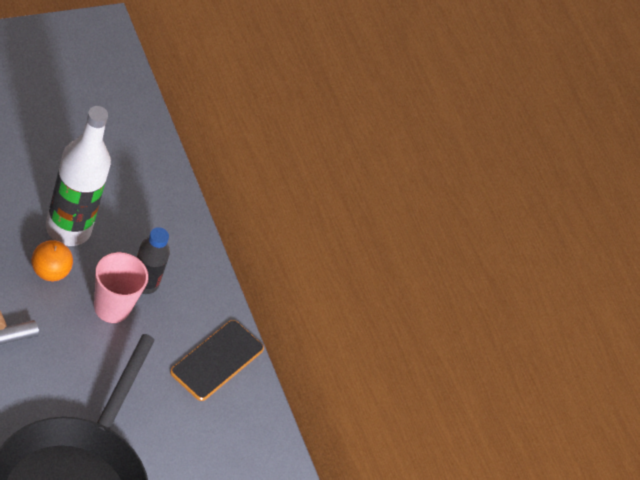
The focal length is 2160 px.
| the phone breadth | 0.08 m |
